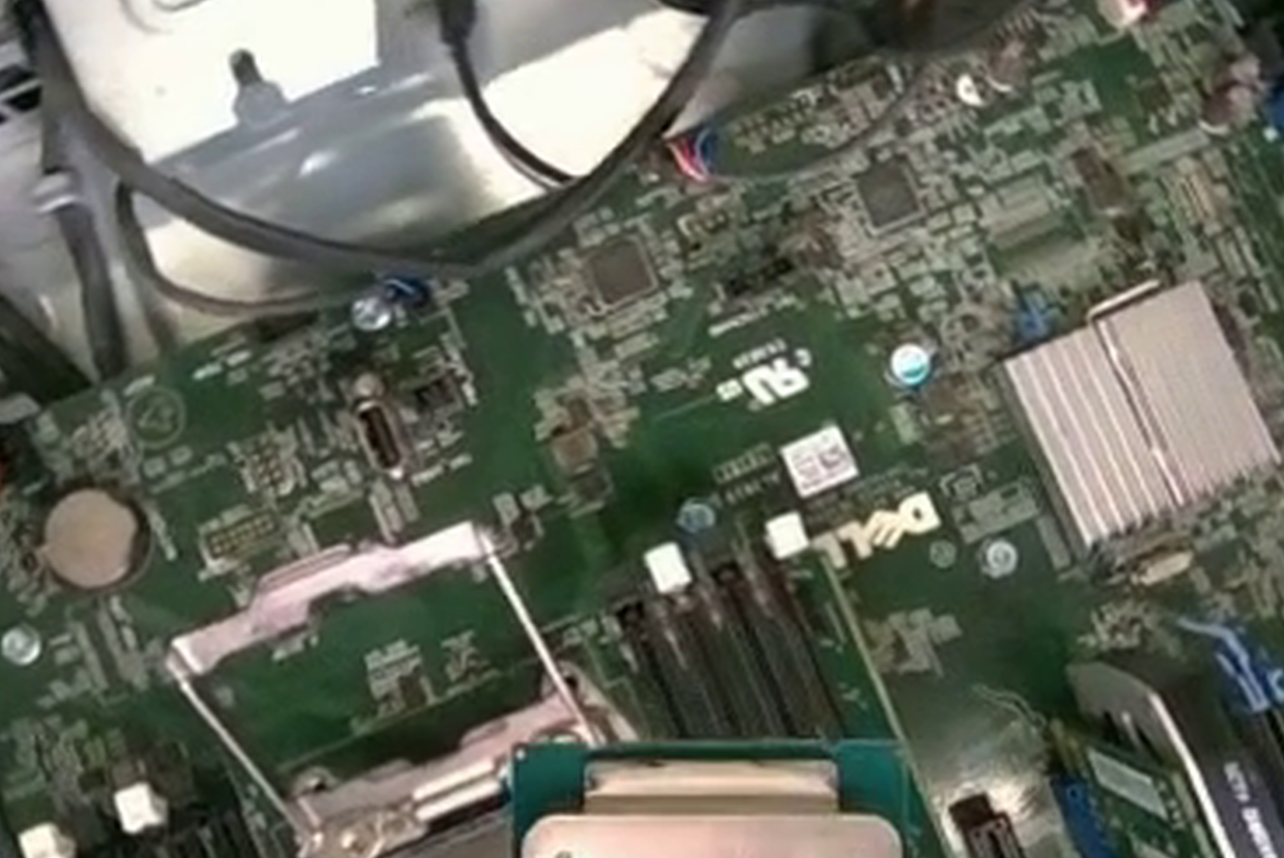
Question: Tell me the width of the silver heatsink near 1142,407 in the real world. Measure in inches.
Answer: around 1.7 inches

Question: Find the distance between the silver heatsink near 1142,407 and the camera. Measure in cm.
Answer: around 28.0 centimeters

